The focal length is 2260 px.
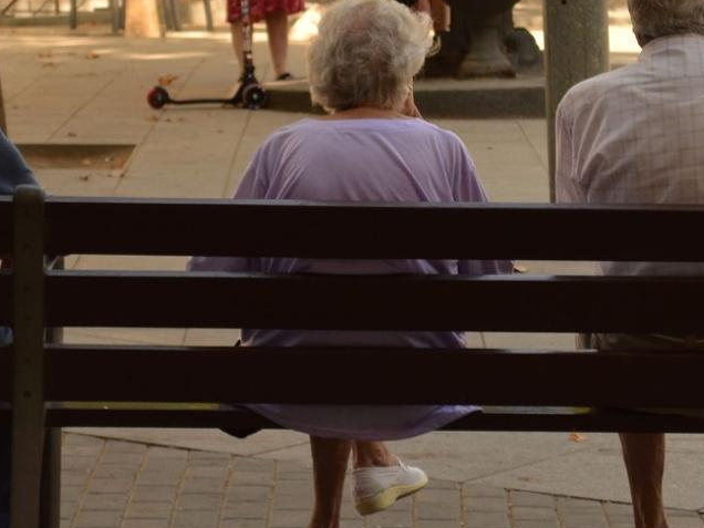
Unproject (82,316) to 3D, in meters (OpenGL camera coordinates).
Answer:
(-0.53, -0.10, -4.43)

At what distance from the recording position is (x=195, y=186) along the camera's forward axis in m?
10.8

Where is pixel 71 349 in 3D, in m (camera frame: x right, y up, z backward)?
(-0.56, -0.17, -4.50)

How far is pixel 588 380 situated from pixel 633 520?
124cm

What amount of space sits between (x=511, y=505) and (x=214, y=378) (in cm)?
157

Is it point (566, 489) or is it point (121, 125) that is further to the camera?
point (121, 125)

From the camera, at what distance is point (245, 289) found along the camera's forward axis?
14.4ft

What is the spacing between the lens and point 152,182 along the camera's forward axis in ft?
36.2

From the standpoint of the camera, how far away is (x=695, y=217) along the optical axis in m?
4.36

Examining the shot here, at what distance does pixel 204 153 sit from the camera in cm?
1216

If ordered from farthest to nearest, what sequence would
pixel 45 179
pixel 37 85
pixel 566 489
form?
pixel 37 85 > pixel 45 179 > pixel 566 489

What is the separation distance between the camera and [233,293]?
4385mm

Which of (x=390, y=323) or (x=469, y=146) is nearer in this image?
(x=390, y=323)

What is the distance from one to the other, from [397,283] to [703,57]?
99cm

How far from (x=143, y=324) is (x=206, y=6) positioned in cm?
2002

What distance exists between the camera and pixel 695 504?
5851mm

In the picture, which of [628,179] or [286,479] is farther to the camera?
[286,479]

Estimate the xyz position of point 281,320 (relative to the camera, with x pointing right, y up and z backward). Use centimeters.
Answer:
(-14, -11, -440)

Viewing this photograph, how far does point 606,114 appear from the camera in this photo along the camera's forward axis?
4.92 meters

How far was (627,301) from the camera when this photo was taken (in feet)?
14.4

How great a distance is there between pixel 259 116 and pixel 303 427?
31.3 feet

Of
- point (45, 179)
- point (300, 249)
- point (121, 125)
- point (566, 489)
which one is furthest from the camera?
point (121, 125)

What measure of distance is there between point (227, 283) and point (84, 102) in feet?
36.4
